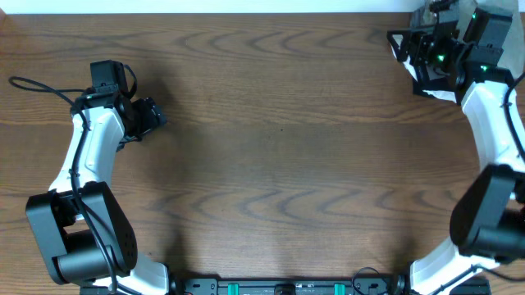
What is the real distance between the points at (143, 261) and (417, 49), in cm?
61.9
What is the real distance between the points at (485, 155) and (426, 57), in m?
0.281
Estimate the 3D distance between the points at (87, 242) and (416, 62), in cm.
64.5
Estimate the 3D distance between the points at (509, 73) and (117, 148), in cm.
74.3
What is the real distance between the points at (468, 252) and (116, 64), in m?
0.649
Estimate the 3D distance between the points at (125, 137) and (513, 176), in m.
0.676
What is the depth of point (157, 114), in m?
0.809
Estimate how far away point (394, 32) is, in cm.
75.8
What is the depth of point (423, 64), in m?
0.741
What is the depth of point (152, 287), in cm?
62.3
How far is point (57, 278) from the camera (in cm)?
45.2
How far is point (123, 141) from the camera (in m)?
0.781
